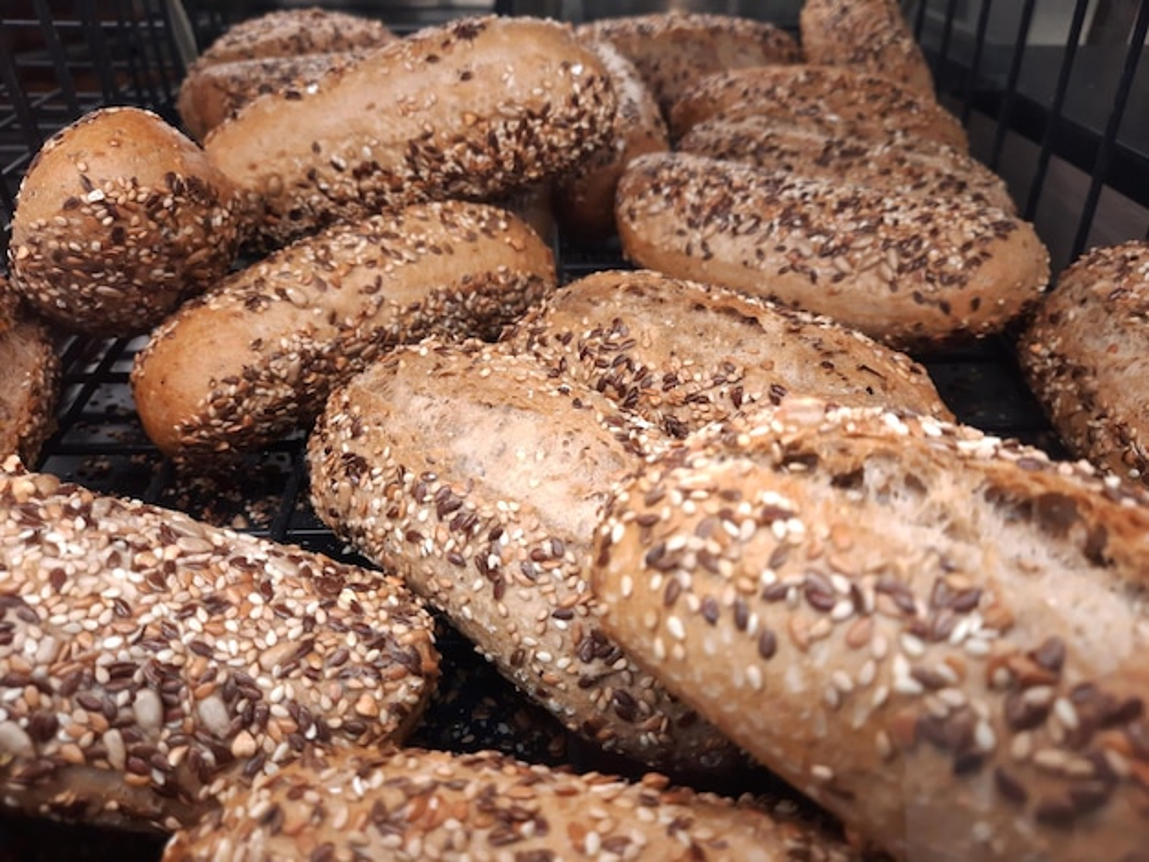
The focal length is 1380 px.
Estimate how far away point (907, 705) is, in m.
0.298
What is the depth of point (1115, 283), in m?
0.457
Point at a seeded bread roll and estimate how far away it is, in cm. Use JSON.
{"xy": [709, 353], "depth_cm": 43.8}
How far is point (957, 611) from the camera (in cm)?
30.0
